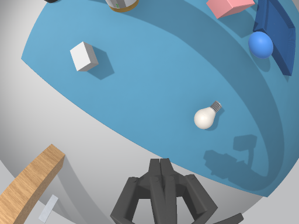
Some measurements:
Operator: How far sideways, vertically and forward or back is the block seen at x=83, y=56 from the tool tip? Roughly is fine. Reply in plain English.
Robot: Should be 10 centimeters to the left, 11 centimeters up and 9 centimeters forward.
Operator: I need to know whether the ball seen at x=260, y=45 is less than 10 centimeters from the hand's fingertips. Answer yes or no.
Robot: no
Operator: Determine, in the wrist camera frame, whether the TCP must shift up or down to point straight at the bulb seen at x=206, y=115. Tell me briefly.
Robot: Up, in the camera frame.
Operator: Could you work out how far sideways the hand must move to line up with the bulb seen at x=206, y=115? Roughly is fine. Tell me briefly.
Robot: 8 centimeters to the right, more or less.
Operator: depth of the bulb seen at x=206, y=115
Roughly is fine. Tell me briefly.
Robot: 17 centimeters, roughly.
